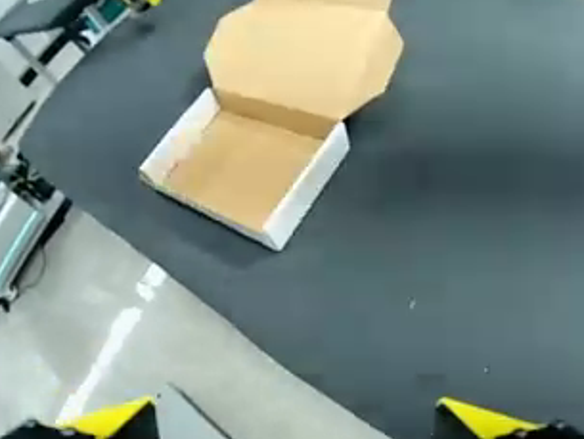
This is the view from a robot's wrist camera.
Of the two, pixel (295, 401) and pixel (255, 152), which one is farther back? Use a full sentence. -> Comparing how far pixel (295, 401) and pixel (255, 152) are from the camera, the farther is pixel (295, 401).
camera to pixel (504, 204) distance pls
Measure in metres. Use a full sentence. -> The estimated depth of pixel (504, 204) from the camera is 0.354 meters.
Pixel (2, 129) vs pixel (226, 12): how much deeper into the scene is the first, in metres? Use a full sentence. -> The extra depth of pixel (2, 129) over pixel (226, 12) is 1.731 meters.
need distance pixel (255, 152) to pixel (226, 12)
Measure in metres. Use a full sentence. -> The estimated distance from pixel (226, 12) to pixel (255, 152) is 0.378 meters.
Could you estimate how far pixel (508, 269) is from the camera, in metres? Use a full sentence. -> The scene depth at pixel (508, 269) is 0.324 meters.
